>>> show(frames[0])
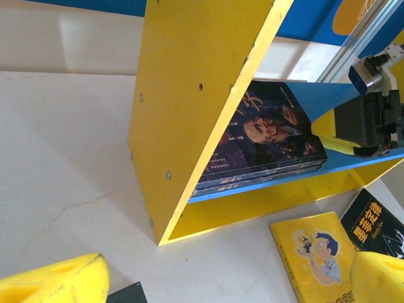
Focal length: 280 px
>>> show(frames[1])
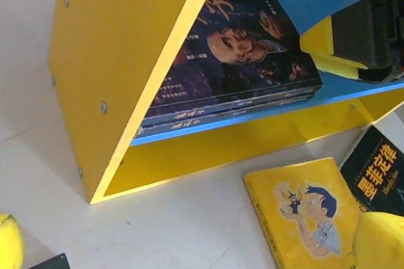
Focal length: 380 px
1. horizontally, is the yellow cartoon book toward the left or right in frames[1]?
right
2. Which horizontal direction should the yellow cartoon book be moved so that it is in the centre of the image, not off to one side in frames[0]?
left
